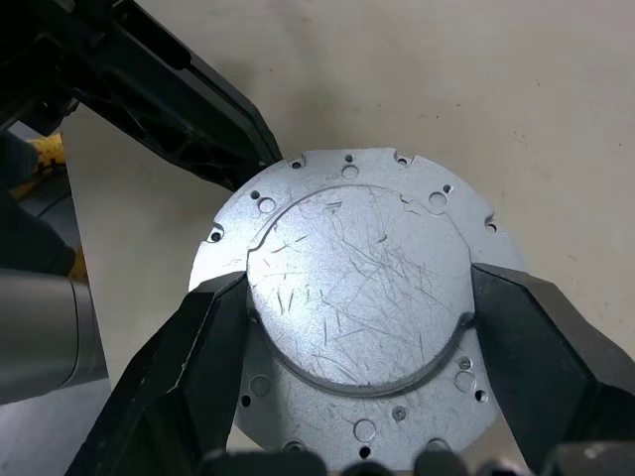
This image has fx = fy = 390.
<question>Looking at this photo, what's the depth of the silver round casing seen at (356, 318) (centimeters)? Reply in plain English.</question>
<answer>Along the camera's viewing axis, the silver round casing seen at (356, 318) is 9.4 cm out.</answer>
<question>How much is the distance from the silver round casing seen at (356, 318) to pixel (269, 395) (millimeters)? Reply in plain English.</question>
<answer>The direct distance between the silver round casing seen at (356, 318) and pixel (269, 395) works out to 27 mm.</answer>
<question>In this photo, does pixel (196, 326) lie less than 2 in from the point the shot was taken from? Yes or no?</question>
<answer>No.</answer>
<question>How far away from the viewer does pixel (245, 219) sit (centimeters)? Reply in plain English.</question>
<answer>From where the picture was taken, pixel (245, 219) is about 10.9 cm away.</answer>
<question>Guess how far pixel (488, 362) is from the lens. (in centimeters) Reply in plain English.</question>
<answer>Pixel (488, 362) is at a depth of 8.7 cm.</answer>
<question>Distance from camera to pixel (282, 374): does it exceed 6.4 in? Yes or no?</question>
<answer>No.</answer>
